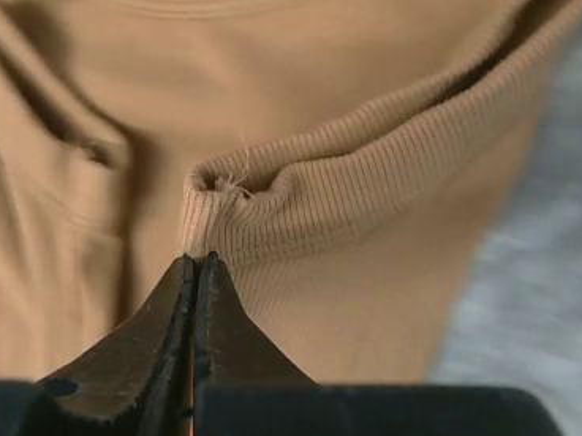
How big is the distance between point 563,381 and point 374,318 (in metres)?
0.057

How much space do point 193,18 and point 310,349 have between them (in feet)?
0.360

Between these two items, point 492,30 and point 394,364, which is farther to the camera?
point 394,364

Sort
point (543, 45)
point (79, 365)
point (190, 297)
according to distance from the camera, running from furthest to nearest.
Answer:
point (543, 45) → point (190, 297) → point (79, 365)

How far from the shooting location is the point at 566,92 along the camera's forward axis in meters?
0.167

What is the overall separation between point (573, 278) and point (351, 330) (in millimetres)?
64

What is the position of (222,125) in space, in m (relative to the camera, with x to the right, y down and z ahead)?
(-0.021, -0.028, 0.186)

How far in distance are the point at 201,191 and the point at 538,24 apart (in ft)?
0.308

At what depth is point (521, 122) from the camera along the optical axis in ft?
0.555

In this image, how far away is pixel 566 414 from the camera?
0.639 ft

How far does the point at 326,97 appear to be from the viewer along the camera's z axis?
17.8cm

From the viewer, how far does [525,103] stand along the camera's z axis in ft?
0.543

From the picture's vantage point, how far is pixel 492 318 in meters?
0.192

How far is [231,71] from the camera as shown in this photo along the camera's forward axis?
0.599 ft

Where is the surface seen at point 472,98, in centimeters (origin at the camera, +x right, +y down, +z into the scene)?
(4.4, -3.0, 15.8)

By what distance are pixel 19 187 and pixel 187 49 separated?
7.6 cm

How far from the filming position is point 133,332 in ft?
0.315

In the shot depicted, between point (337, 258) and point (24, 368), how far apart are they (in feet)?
0.455

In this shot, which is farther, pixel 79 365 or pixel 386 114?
pixel 386 114

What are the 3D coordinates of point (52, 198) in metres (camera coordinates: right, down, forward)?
(-0.079, -0.007, 0.198)

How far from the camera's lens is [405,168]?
0.166 metres

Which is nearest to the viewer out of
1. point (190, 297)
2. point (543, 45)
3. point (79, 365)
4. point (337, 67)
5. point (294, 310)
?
point (79, 365)

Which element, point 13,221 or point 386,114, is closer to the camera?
point 386,114
